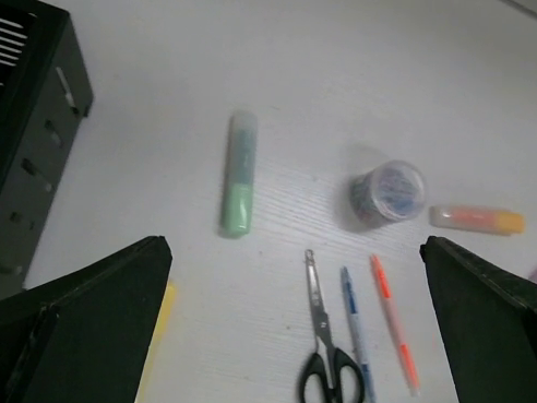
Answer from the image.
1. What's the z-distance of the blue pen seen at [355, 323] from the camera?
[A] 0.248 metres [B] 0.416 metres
B
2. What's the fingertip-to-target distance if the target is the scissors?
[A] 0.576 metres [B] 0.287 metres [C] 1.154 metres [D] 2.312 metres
B
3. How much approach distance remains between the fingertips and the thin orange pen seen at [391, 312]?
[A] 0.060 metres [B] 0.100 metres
B
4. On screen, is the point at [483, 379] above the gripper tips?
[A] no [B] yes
A
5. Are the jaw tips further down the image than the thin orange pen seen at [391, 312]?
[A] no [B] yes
A
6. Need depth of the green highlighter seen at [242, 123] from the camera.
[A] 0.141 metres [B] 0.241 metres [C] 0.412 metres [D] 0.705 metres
C
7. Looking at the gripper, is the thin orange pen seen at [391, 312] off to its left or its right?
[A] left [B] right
B
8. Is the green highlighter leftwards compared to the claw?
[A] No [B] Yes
B
